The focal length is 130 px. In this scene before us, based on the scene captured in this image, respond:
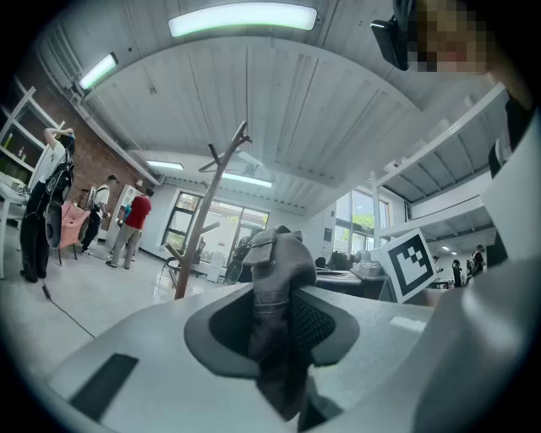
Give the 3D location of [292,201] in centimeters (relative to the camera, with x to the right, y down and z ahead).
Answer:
(66.2, -45.2, 393.1)

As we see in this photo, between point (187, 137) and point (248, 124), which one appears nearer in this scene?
point (248, 124)

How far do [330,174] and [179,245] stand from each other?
491.4 cm

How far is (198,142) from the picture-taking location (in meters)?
2.202

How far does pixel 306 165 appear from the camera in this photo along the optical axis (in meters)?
2.330

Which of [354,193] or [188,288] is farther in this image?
[354,193]

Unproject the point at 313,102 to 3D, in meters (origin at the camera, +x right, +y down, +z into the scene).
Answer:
(0.516, -1.386, 1.210)

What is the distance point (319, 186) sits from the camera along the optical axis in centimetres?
283.0

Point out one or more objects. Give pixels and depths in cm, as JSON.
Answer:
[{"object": "cap", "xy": [275, 293], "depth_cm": 8.4}, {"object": "thin branched pole", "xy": [200, 220], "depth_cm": 40.9}]

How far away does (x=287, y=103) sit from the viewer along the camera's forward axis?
1.286 m

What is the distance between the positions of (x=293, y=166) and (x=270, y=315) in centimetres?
262.8

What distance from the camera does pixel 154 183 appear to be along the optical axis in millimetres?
3523

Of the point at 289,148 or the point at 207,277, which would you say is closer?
the point at 289,148

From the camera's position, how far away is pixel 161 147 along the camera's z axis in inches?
89.05

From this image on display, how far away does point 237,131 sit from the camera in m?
0.545

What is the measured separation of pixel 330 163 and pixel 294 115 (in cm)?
112.4

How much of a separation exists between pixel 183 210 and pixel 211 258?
210.1 cm

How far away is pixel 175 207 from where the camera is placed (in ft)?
13.088
